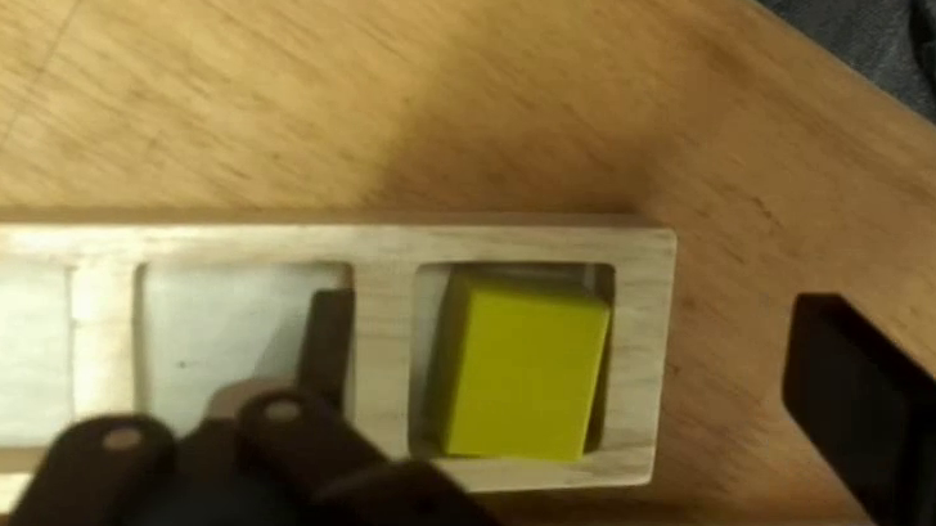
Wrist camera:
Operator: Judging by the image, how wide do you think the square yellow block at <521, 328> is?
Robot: About 30 millimetres
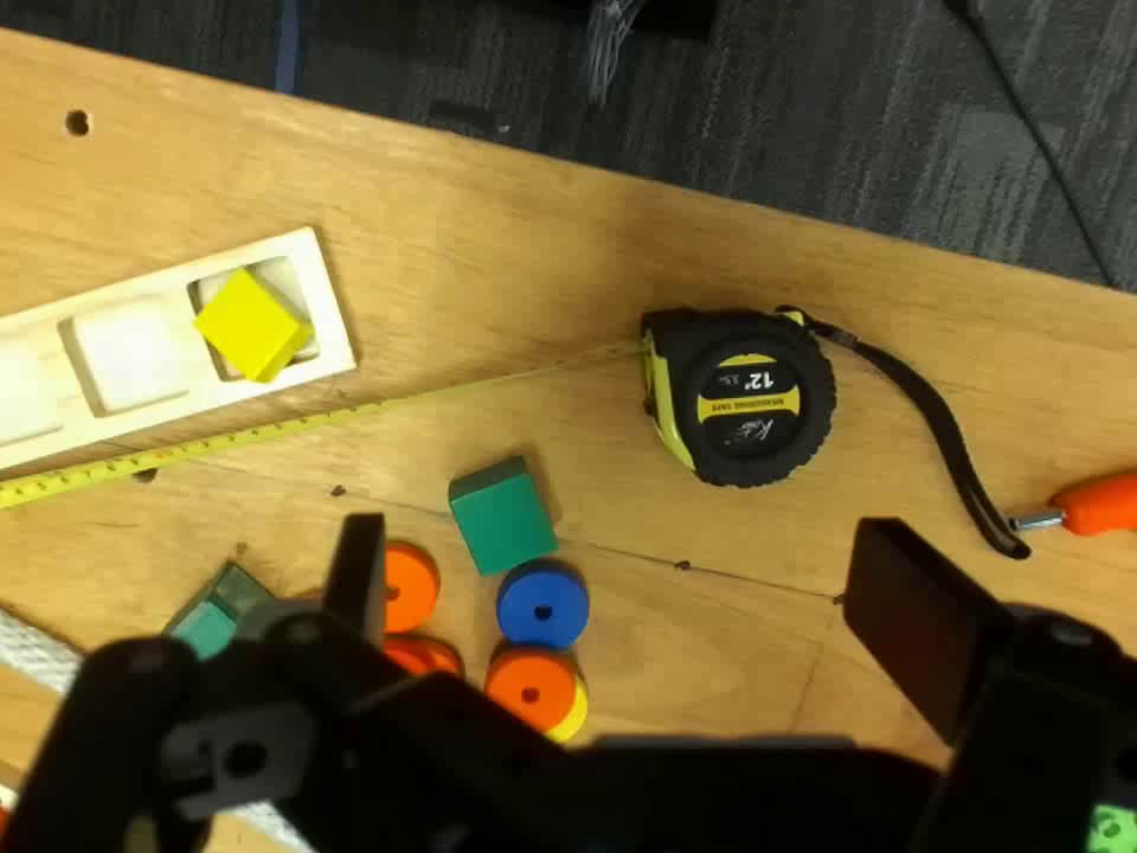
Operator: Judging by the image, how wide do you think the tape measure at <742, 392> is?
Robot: About 63 millimetres
